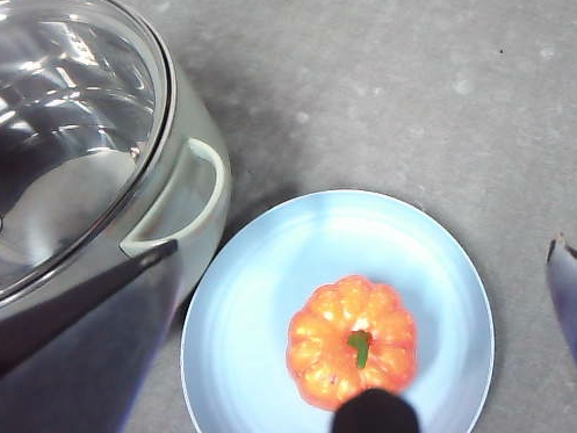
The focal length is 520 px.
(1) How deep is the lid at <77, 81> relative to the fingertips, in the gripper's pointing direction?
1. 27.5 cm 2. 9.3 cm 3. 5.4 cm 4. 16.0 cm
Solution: 1
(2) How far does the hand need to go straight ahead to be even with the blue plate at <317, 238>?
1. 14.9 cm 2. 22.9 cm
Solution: 2
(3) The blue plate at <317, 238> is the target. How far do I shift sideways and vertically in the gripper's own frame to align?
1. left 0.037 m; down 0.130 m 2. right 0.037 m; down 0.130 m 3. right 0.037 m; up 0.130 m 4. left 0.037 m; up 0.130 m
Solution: 1
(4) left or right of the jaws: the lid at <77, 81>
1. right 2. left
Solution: 2
